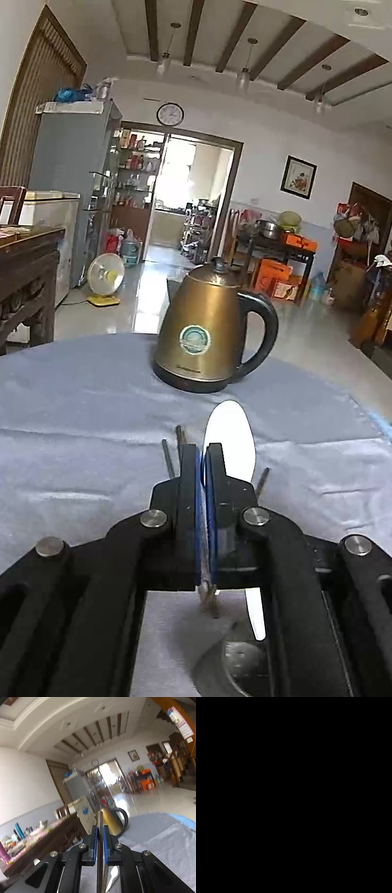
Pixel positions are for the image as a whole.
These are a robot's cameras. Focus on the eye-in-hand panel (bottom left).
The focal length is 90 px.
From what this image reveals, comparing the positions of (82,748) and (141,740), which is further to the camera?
(141,740)

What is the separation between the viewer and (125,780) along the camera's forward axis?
4590mm

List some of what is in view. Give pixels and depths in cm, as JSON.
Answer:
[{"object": "thin metal utensil", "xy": [100, 819], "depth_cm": 13.2}]

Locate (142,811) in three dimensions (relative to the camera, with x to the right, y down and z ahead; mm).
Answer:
(1072, 392, 2047)

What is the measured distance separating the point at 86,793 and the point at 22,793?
2.045 metres

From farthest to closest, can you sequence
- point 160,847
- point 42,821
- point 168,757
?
1. point 168,757
2. point 42,821
3. point 160,847

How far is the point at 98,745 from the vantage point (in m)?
3.822

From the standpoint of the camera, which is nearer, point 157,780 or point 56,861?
point 56,861

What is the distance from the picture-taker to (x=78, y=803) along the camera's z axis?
2121 millimetres

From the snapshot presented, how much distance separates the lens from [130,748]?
13.893 ft

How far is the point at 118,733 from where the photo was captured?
10.967 feet

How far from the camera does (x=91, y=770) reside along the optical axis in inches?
188.61

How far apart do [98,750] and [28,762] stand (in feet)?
11.371

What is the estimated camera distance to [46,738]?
1.818 m

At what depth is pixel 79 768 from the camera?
4.845 m

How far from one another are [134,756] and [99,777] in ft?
7.075

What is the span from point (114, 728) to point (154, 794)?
113.14 inches

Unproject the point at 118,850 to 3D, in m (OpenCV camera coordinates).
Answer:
(0.019, 0.053, 0.075)
